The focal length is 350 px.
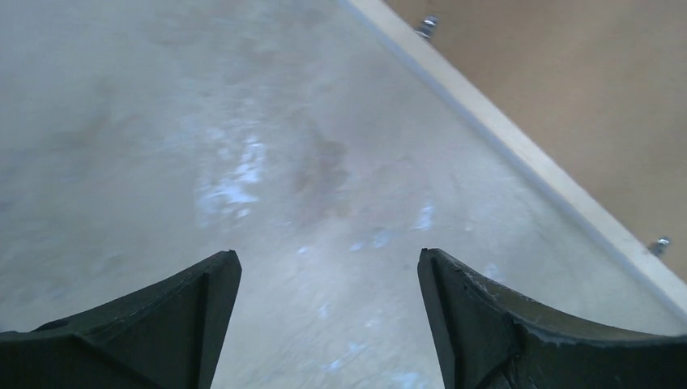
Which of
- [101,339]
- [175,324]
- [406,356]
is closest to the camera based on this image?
[101,339]

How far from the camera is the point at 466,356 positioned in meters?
0.102

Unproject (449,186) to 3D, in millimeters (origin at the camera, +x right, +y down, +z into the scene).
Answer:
(74, -8, 258)

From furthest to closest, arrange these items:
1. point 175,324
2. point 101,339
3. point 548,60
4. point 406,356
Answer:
1. point 406,356
2. point 548,60
3. point 175,324
4. point 101,339

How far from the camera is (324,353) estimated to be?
279 mm

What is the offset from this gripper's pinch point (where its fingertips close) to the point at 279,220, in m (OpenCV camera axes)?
(-0.044, -0.008, 0.116)

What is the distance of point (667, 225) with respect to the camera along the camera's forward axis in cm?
25.4

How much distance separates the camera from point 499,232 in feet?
0.857

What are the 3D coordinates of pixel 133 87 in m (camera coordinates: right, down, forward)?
(-0.158, -0.081, 0.253)

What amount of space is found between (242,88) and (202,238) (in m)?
0.117

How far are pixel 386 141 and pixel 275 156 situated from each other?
0.271ft

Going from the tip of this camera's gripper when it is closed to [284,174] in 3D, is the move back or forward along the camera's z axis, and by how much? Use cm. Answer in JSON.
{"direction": "forward", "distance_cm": 11.1}

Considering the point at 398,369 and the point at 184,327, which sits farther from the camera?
the point at 398,369

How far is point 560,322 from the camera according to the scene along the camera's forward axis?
7.2 cm

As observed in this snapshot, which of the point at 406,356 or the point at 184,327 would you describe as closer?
the point at 184,327

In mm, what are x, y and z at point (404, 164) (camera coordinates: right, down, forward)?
(41, -25, 256)

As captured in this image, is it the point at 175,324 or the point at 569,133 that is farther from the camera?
the point at 569,133

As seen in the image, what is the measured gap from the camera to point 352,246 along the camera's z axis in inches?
10.46

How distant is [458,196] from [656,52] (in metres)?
0.168

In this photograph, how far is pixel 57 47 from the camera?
0.820 feet

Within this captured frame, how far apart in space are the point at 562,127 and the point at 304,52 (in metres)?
0.193

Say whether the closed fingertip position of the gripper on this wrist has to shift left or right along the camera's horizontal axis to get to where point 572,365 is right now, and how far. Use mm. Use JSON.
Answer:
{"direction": "right", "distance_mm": 43}

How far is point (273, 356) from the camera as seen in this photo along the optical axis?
0.919 feet

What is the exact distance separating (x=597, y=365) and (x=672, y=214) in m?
0.288

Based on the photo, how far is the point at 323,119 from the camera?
0.253 m

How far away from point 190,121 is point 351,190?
0.422ft

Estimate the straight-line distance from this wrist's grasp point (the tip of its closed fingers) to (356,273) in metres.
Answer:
0.126
